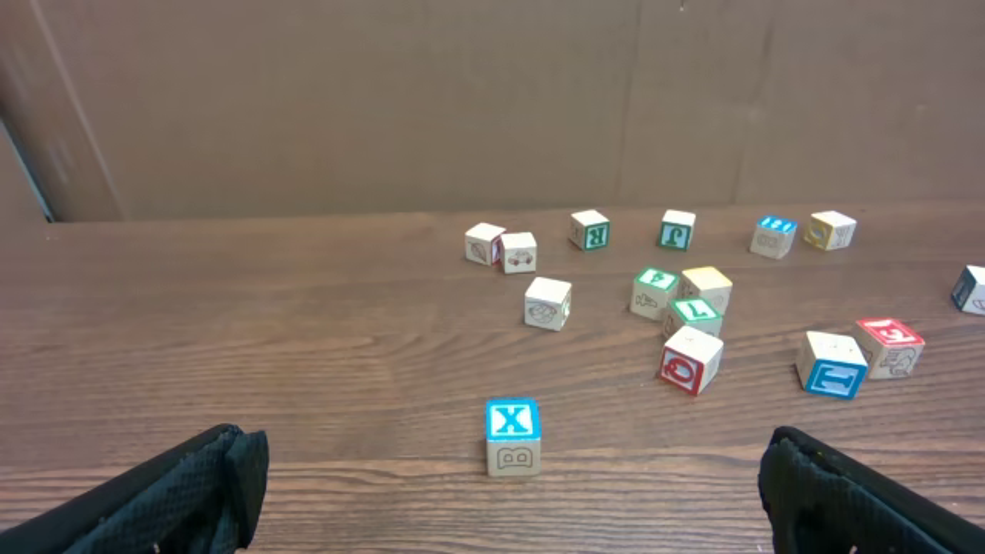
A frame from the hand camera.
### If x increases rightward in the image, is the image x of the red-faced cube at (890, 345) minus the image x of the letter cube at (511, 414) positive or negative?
Positive

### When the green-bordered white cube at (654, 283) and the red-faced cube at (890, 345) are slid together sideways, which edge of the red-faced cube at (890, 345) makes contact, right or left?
Left

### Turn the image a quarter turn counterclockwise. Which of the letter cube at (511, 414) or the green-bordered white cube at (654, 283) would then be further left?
The green-bordered white cube

